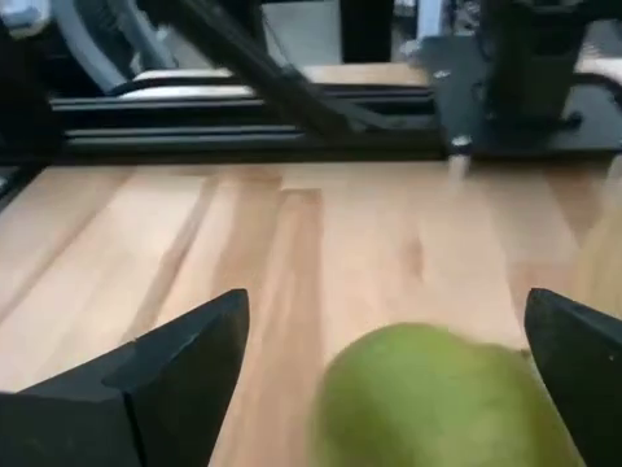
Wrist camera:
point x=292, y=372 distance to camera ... 18 cm
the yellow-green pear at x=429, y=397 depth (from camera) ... 10 cm
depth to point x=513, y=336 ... 18 cm
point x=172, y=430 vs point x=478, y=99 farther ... point x=478, y=99
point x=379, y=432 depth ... 10 cm
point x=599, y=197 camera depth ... 24 cm
